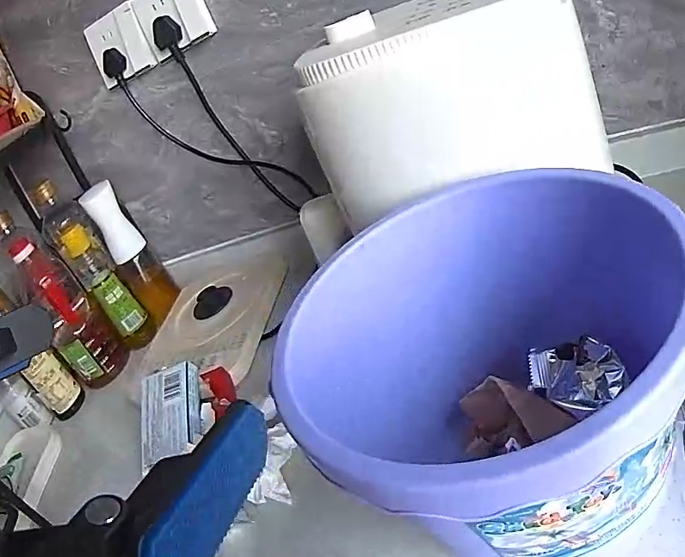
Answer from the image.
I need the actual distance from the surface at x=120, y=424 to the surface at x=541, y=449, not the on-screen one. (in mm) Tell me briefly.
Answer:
Approximately 554 mm.
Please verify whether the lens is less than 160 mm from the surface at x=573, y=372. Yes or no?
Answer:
no
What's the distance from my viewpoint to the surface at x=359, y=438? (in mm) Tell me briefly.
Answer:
Somewhere near 262 mm.
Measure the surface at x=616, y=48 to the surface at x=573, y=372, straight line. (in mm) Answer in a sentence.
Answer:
They're about 361 mm apart.
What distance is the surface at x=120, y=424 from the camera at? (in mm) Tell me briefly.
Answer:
Close to 574 mm.
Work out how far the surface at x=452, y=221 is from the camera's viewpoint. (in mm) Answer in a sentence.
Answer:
It's roughly 300 mm from the lens.
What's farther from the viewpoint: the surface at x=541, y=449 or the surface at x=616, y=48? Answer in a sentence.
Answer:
The surface at x=616, y=48 is deeper.
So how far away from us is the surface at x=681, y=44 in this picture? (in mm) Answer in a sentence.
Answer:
It's about 414 mm away.
